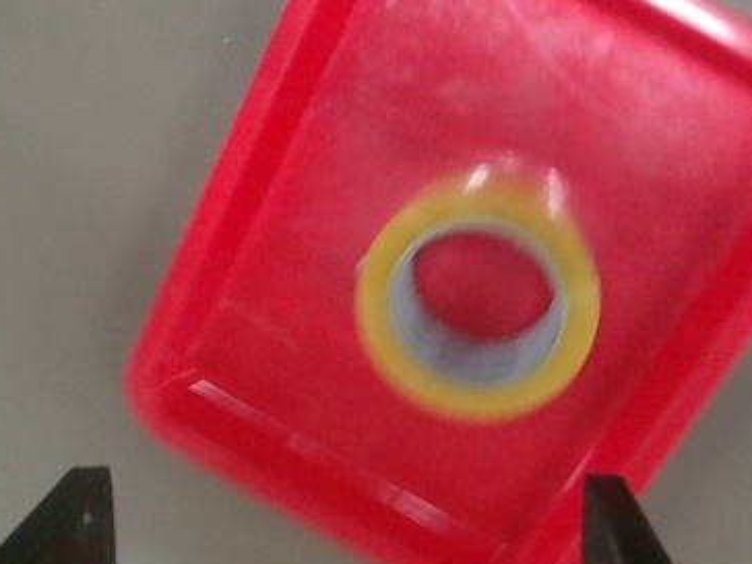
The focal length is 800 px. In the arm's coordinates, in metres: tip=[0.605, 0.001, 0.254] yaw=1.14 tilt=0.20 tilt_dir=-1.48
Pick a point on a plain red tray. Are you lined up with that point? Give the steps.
Plain red tray: pixel (459, 34)
Where the gripper would land: (465, 218)
Gap right in the picture ≈ -0.004 m
Gap up in the picture ≈ 0.090 m
Picture right, in the arm's axes = (cos(yaw), sin(yaw)) = (cos(1.14), sin(1.14)) = (0.418, 0.909)
Picture up, in the arm's axes = (-sin(yaw), cos(yaw)) = (-0.909, 0.418)
Move = gap right * picture right + gap up * picture up = -0.004 * (0.418, 0.909) + 0.090 * (-0.909, 0.418) = (-0.083, 0.034) m
Target = tip + move = (0.605, 0.001) + (-0.083, 0.034) = (0.522, 0.035) m
Distance to move = sqrt((-0.083)^2 + 0.034^2) = 0.090 m
Lined up (within 0.02 m)? 0.090 >= 0.02, so no
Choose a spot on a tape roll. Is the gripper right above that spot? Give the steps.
Tape roll: pixel (455, 374)
Where the gripper would land: (465, 218)
Gap right in the picture ≈ -0.004 m
Gap up in the picture ≈ -0.081 m
Picture right, in the arm's axes = (cos(yaw), sin(yaw)) = (cos(1.14), sin(1.14)) = (0.418, 0.909)
Picture up, in the arm's axes = (-sin(yaw), cos(yaw)) = (-0.909, 0.418)
Move = gap right * picture right + gap up * picture up = -0.004 * (0.418, 0.909) + (-0.081) * (-0.909, 0.418) = (0.072, -0.037) m
Target = tip + move = (0.605, 0.001) + (0.072, -0.037) = (0.677, -0.036) m
Distance to move = sqrt(0.072^2 + (-0.037)^2) = 0.081 m
Lined up (within 0.02 m)? 0.081 >= 0.02, so no
